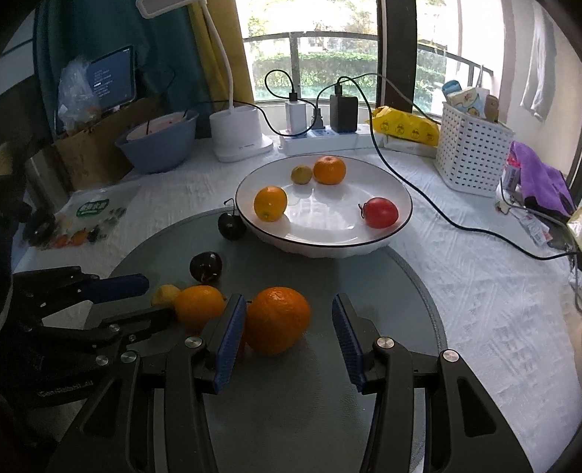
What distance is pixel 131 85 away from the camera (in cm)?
33.9

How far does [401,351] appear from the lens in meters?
0.071

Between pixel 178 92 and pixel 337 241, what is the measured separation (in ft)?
1.549

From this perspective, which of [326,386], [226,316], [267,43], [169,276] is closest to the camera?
[226,316]

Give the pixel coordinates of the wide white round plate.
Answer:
(397, 223)

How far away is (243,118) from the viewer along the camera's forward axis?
354mm

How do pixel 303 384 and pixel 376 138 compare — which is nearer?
pixel 303 384

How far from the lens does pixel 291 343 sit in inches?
4.69

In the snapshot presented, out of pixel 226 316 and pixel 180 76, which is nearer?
pixel 226 316

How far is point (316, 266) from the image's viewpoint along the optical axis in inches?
7.39

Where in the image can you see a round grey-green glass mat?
[384, 285]

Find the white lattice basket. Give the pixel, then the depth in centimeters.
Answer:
(473, 159), 22.2 centimeters

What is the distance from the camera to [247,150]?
360mm

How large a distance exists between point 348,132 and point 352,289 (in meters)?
0.293

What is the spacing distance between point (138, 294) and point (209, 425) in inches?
4.60

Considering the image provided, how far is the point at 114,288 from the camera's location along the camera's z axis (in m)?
0.134

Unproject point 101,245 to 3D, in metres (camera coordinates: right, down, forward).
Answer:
(-0.246, 0.011, 0.222)

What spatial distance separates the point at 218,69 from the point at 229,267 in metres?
0.360

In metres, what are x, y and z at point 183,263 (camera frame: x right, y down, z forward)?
(-0.101, 0.025, 0.198)

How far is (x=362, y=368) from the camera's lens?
0.068m
